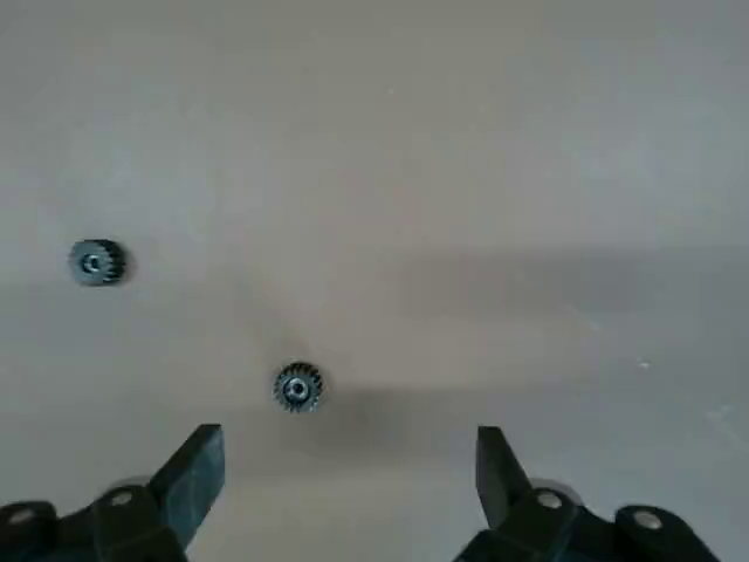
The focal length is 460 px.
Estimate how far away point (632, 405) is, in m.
0.217
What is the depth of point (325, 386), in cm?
21.7
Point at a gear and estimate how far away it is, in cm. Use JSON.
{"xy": [297, 389], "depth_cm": 21.0}
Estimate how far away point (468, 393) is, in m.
0.217
